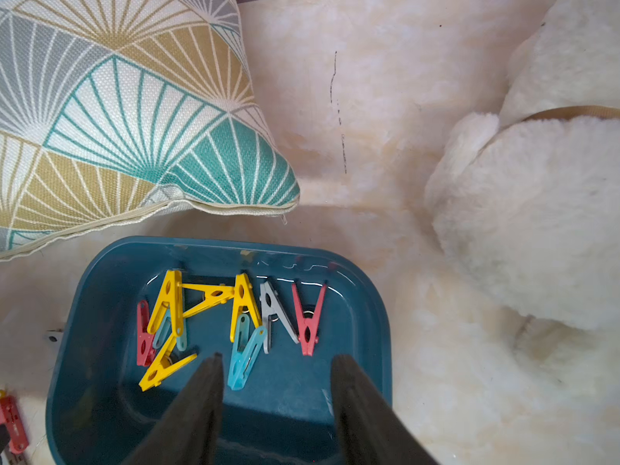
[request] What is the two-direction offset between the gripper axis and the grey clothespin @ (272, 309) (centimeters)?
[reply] left by 0.2 centimeters / down by 7.7 centimeters
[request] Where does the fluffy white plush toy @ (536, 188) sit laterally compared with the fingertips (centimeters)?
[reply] right by 13.6 centimeters
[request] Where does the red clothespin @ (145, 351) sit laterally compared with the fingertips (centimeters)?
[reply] left by 12.4 centimeters
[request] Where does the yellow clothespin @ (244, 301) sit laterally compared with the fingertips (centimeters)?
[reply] left by 2.9 centimeters
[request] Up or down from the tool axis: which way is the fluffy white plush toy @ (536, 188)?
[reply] up
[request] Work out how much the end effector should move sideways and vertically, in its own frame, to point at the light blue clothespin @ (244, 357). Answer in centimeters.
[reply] left by 2.7 centimeters / down by 10.6 centimeters
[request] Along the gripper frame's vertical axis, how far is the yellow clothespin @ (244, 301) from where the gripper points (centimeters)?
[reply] down by 7.4 centimeters
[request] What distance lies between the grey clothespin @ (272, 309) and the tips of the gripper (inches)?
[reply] 5.5 inches
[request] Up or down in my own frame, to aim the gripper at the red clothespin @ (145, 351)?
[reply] down
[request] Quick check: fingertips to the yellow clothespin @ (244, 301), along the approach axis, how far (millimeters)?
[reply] 124 millimeters
